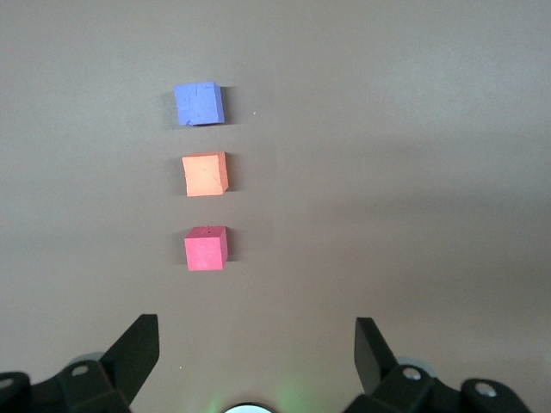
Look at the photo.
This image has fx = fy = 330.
Operator: Vertically, in the tool's frame, how far is it from the tool tip's line to the purple block at (198,99)?
Robot: 19.9cm up
Operator: How far ahead, along the approach direction, is the purple block at (198,99) from the gripper fingers?
Robot: 35.5cm
Operator: tool tip to the orange block at (205,171), in tool frame
Robot: 10.4cm left / 9.1cm up / 36.8cm forward
